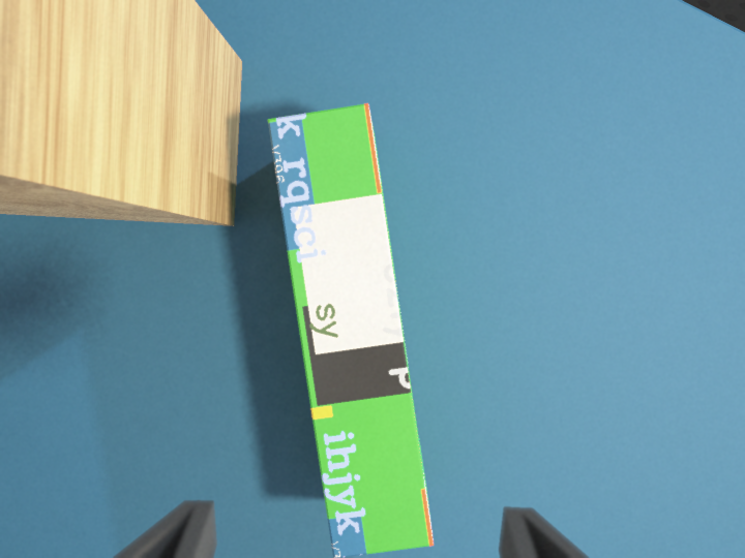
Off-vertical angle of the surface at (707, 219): 90°
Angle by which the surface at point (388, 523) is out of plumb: 90°
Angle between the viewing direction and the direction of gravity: 3°
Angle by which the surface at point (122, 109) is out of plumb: 0°
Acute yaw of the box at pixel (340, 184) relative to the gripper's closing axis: 80°
